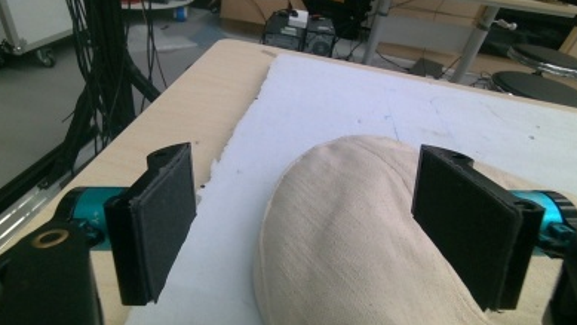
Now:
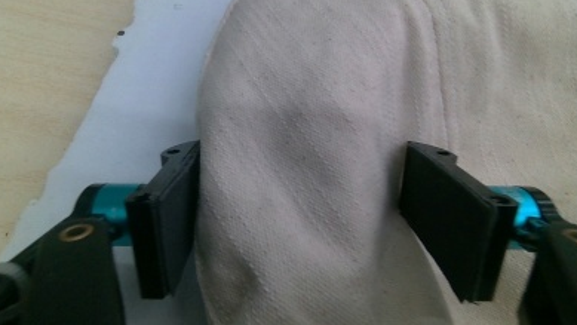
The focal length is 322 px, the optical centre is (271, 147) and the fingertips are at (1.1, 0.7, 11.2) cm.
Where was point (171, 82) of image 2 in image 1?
[236, 221]
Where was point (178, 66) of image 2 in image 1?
[241, 210]
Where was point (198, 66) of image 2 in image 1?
[255, 210]
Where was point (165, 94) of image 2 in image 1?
[232, 228]
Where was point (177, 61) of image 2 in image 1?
[240, 207]
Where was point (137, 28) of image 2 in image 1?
[212, 184]
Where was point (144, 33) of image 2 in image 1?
[217, 187]
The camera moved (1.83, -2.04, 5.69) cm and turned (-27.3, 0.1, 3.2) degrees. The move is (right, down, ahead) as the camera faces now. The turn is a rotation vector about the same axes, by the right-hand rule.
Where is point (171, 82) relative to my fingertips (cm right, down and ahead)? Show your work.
Match in image 1: (236, 221)
Lens distortion: small
Corrected for the turn = (236, 221) rotated by (27.3, -0.1, -3.2) degrees = (235, 67)
Shift in x = 235 − 171 = 64 px
Pixels from centre = 235 − 271 = -36 px
Depth = (focal length × move right − pixels from centre × move ahead) / shift = (322 × 1.83 − (-36) × 5.69) / 64 = (589.26 − (-204.84)) / 64 = 794.1 / 64 = 12.4 cm
Right of the camera = (x − centre x) × depth / focal length = (171 − 271) × 12.4 / 322 = -3.9 cm
Down from the camera = (y − centre y) × depth / focal length = (82 − 147) × 12.4 / 322 = -2.5 cm
From the fingertips = (right, down, depth) − fingertips = (-3.9, -2.5, 12.4) − (1.1, 0.7, 11.2) = (-5.0, -3.2, 1.2) cm
Is that point where the fingertips would close? no
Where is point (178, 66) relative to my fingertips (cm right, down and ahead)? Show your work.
Match in image 1: (241, 210)
Lens distortion: small
Corrected for the turn = (241, 210) rotated by (27.3, -0.1, -3.2) degrees = (239, 55)
Shift in x = 239 − 178 = 61 px
Pixels from centre = 239 − 271 = -32 px
Depth = (focal length × move right − pixels from centre × move ahead) / shift = (322 × 1.83 − (-32) × 5.69) / 61 = (589.26 − (-182.08)) / 61 = 771.34 / 61 = 12.6 cm
Right of the camera = (x − centre x) × depth / focal length = (178 − 271) × 12.6 / 322 = -3.6 cm
Down from the camera = (y − centre y) × depth / focal length = (66 − 147) × 12.6 / 322 = -3.2 cm
From the fingertips = (right, down, depth) − fingertips = (-3.6, -3.2, 12.6) − (1.1, 0.7, 11.2) = (-4.7, -3.9, 1.4) cm
Is that point where the fingertips would close? no
